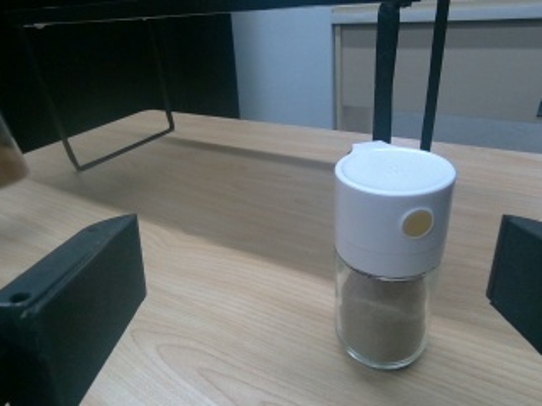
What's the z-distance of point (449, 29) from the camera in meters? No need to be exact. The camera sees point (449, 29) at a depth of 1.5 meters.
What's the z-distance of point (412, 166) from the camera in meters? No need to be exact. The camera sees point (412, 166) at a depth of 0.2 meters.
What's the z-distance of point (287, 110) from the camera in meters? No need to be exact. The camera sees point (287, 110) at a depth of 2.2 meters.
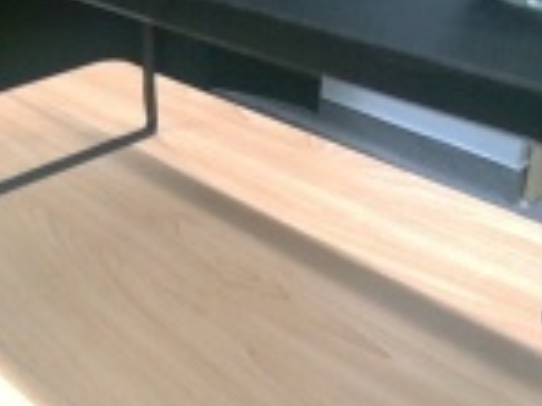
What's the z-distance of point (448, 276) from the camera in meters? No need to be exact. The camera sees point (448, 276) at a depth of 0.6 meters.
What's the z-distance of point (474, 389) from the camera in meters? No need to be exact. The camera sees point (474, 389) at a depth of 0.5 meters.
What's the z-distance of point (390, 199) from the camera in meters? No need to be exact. The camera sees point (390, 199) at a depth of 0.7 meters.
